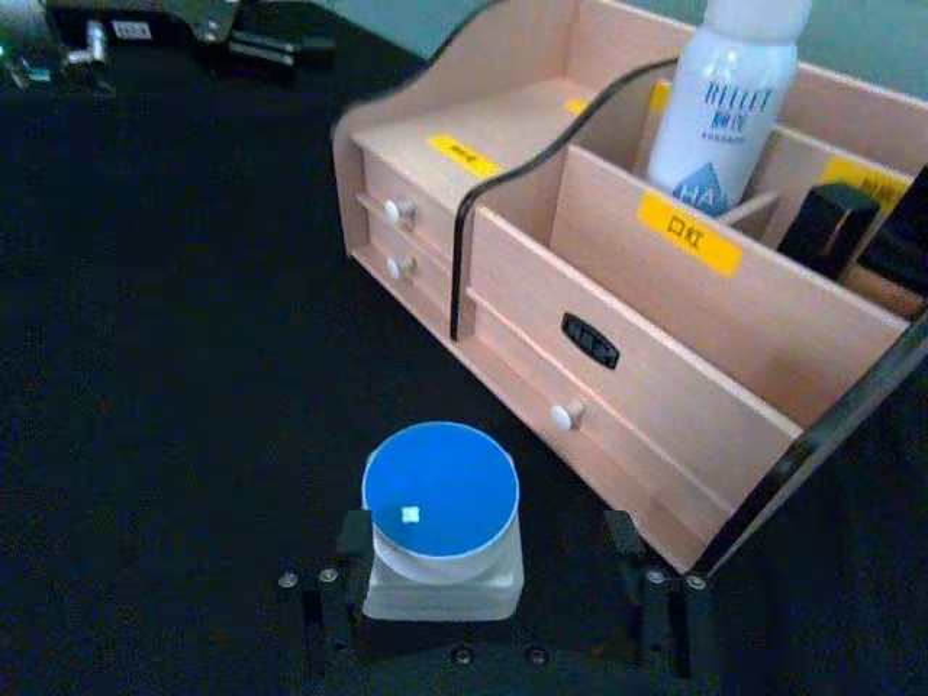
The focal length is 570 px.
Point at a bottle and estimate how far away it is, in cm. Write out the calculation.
Location: (740, 64)
Edge pixels: (677, 72), (776, 114)
Size in the image = √((776 - 677)² + (114 - 72)²) = 108 px
Physical size ≈ 4.2 cm
Depth = focal length × physical size / size in the image = 570 × 4.2 / 108 = 22.2 cm
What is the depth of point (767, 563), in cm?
23.9
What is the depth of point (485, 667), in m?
0.100
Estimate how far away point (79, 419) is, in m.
0.277
